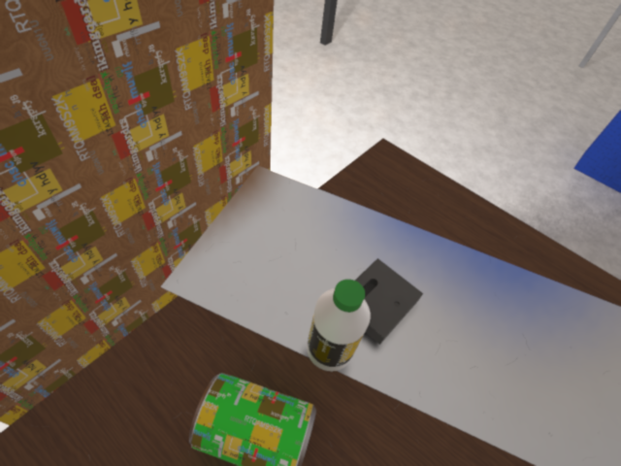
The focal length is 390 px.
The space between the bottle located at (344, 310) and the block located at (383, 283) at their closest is 2 cm.
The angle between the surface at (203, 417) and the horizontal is 23°.
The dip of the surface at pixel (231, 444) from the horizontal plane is 45°.
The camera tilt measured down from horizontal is 52°.
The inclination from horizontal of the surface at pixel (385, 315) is 0°.
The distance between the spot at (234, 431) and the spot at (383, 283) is 27 cm.
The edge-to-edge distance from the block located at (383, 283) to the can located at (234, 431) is 12 cm.
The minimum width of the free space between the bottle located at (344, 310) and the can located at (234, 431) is 5 cm.
